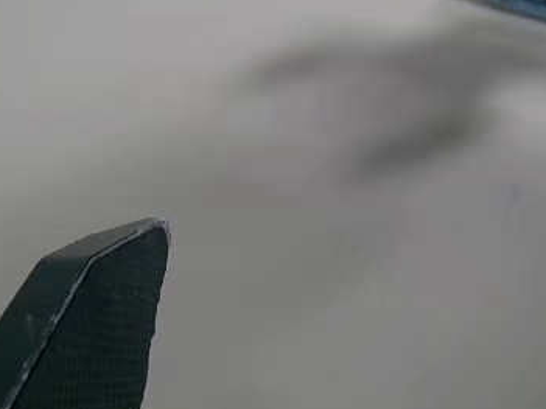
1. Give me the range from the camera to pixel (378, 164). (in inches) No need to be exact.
11 in
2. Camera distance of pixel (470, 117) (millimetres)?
311 mm
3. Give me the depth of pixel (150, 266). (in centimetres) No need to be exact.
10 cm
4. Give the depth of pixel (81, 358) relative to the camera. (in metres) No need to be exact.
0.07 m
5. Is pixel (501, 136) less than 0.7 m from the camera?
yes
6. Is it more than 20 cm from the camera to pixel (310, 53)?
yes
